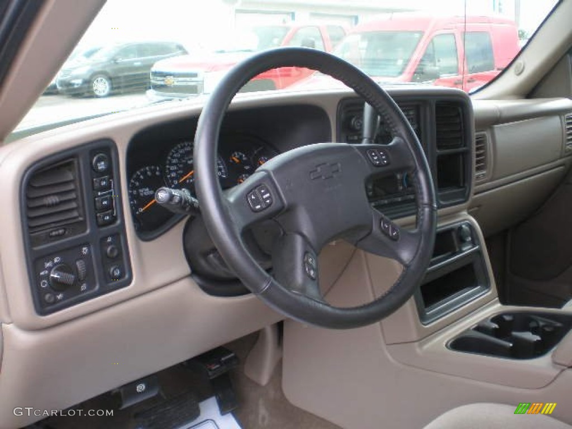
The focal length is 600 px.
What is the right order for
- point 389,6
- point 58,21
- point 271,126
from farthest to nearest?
1. point 389,6
2. point 271,126
3. point 58,21

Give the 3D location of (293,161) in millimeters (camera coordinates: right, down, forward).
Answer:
(15, -106, 1203)

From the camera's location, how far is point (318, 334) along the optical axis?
198 centimetres

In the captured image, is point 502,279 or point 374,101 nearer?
point 374,101

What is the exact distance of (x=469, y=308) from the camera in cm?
199

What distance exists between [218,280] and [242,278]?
0.50 metres

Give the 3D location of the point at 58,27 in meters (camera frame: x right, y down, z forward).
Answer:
(-0.39, -0.32, 1.03)

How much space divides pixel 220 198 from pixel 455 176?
4.17 ft

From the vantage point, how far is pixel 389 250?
1298 millimetres

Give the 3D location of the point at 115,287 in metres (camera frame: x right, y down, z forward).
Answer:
(-0.37, 0.16, 1.30)

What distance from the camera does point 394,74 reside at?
2.49 m

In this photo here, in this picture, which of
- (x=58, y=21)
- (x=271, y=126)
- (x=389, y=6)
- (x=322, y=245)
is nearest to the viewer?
(x=58, y=21)

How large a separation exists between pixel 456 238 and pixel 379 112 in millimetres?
839

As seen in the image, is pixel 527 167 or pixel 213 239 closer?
pixel 213 239

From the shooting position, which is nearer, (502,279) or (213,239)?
(213,239)

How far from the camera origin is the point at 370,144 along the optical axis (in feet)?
4.52

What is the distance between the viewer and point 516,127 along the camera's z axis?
2643mm

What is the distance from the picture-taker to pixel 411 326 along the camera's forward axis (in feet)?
5.88

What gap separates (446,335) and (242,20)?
119 centimetres

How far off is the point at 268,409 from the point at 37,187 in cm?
125

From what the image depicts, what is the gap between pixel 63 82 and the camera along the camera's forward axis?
142 centimetres

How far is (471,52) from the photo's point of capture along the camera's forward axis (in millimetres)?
2859

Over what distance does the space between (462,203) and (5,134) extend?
1.45m
